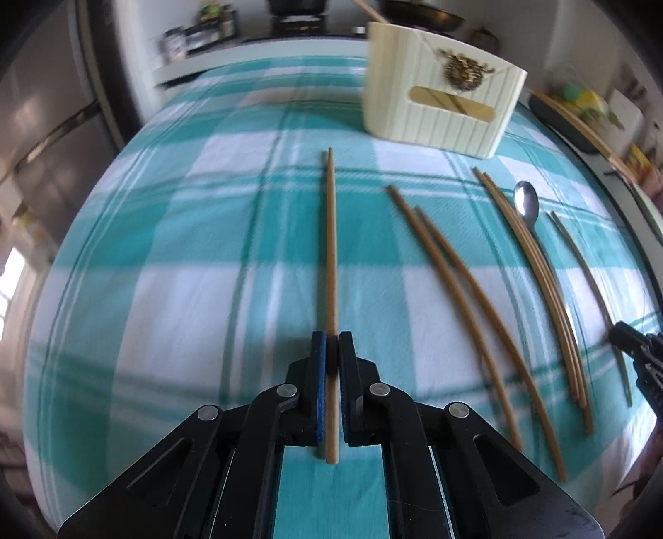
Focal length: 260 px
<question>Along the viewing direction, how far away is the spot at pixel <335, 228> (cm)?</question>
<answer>16.7 cm</answer>
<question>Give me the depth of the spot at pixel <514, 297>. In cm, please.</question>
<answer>14.3 cm</answer>
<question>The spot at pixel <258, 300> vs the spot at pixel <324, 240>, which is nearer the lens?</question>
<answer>the spot at pixel <258, 300></answer>
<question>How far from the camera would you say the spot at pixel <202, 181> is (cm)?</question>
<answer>19.5 cm</answer>
